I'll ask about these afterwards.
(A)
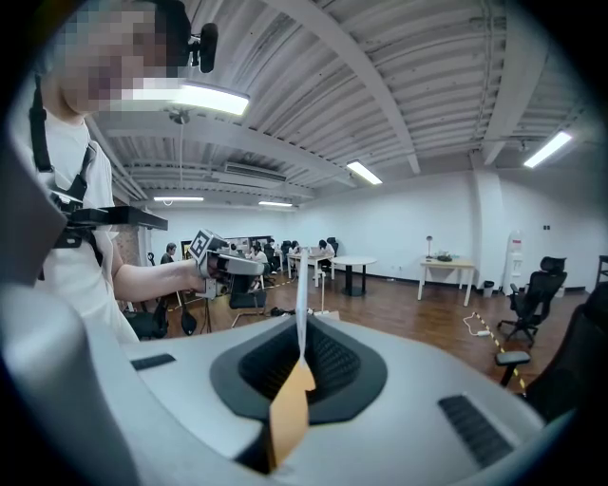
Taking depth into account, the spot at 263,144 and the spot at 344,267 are 4.1 m apart.
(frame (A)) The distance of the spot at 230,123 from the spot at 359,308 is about 3.6 m.
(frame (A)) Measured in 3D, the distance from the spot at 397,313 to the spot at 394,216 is 2.4 m.
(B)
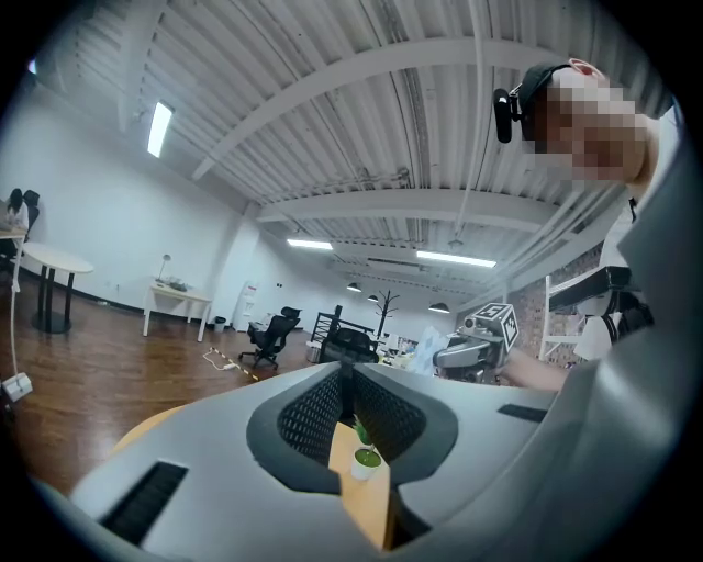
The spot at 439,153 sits 1.4 m from the camera.
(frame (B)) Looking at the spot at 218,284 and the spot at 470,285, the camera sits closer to the spot at 218,284.
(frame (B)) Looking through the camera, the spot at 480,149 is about 1.1 m away.
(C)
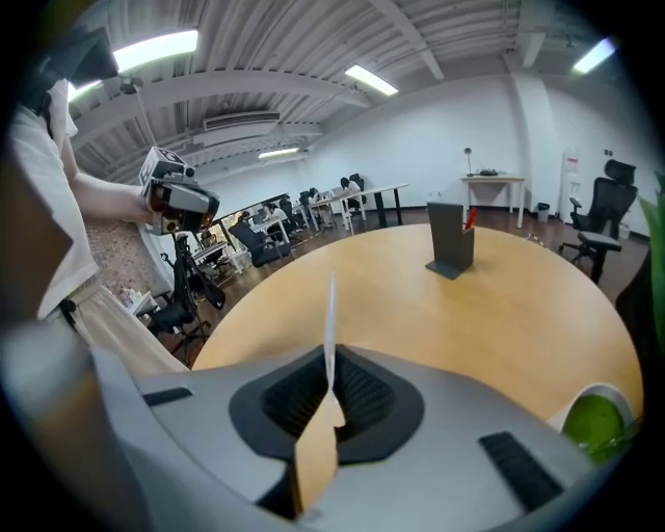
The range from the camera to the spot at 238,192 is 4.5 m.
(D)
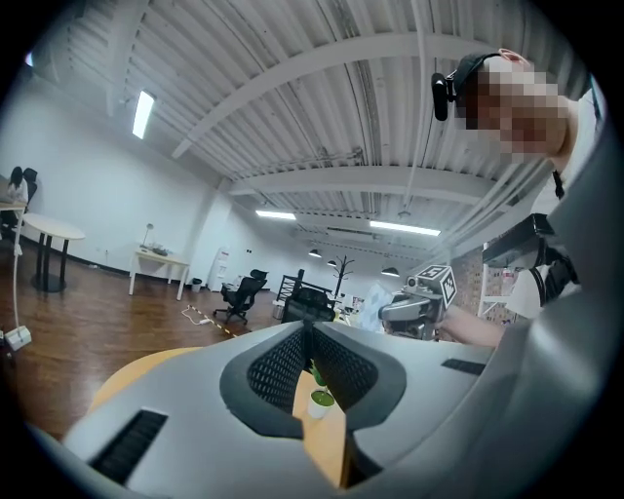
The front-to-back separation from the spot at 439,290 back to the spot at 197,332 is 1.4 m.
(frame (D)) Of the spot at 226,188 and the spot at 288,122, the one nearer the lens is the spot at 288,122.
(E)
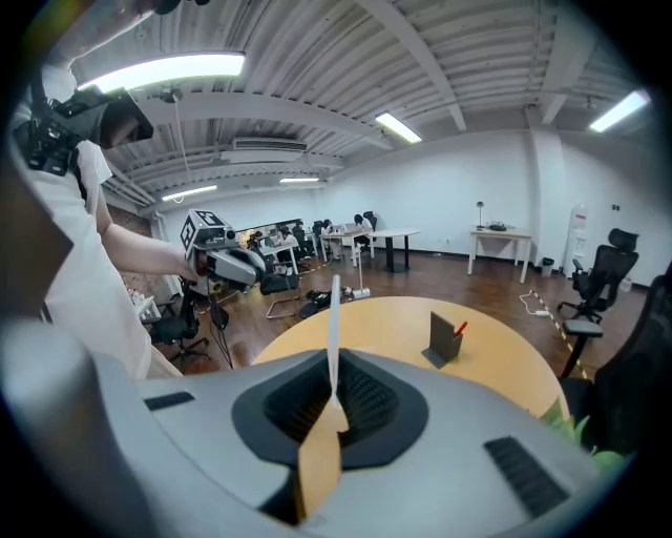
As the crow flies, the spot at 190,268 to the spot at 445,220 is 4.1 m.
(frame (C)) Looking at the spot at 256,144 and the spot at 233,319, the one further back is the spot at 256,144.
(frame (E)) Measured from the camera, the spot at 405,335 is 0.5 m away.
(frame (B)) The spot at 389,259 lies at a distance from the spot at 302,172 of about 2.8 m.
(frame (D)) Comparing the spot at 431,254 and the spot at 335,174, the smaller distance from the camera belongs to the spot at 335,174.
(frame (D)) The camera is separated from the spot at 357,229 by 3.9 m.
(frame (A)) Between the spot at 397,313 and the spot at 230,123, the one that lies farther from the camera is the spot at 397,313.
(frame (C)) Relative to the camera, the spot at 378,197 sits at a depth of 2.7 m.
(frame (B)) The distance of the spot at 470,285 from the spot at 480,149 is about 4.4 m.
